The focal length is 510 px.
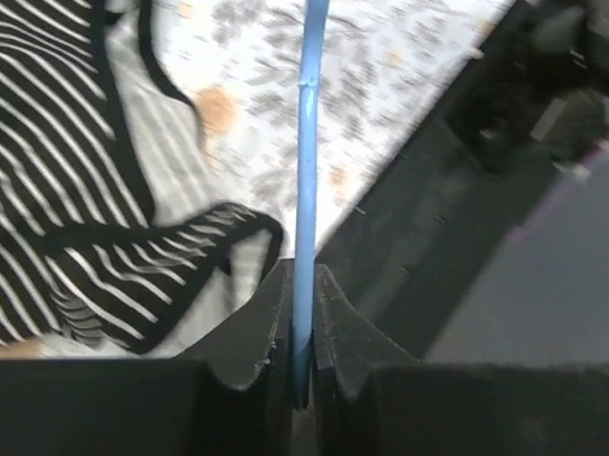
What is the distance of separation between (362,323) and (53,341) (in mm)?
260

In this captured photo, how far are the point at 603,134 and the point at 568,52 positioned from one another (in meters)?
0.125

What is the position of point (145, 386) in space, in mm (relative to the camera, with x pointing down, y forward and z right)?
(11, 35, -11)

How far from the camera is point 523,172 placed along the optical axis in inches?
16.42

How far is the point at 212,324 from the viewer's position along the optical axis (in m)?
0.320

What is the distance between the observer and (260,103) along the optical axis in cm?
33.4

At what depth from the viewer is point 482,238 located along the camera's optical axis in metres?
0.407

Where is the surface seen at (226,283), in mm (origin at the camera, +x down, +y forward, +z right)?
(34, 314, -48)

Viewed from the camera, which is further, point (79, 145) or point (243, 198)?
point (243, 198)

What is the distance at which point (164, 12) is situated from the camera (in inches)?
12.15

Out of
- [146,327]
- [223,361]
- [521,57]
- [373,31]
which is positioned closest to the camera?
[223,361]

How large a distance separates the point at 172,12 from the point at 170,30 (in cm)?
1.1

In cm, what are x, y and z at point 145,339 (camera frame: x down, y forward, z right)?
(4.6, 21.2, -6.6)

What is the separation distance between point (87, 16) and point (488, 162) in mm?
300

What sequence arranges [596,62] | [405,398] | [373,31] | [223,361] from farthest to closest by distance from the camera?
[373,31] → [596,62] → [223,361] → [405,398]

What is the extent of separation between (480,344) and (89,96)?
33.9cm

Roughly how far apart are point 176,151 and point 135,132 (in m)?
0.024

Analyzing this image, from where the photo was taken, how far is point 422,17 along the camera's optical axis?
374mm

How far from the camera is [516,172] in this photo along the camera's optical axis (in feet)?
1.360

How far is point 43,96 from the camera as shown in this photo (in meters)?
0.252

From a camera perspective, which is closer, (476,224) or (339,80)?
(339,80)

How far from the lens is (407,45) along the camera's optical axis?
14.63 inches

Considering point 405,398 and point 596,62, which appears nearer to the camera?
point 405,398
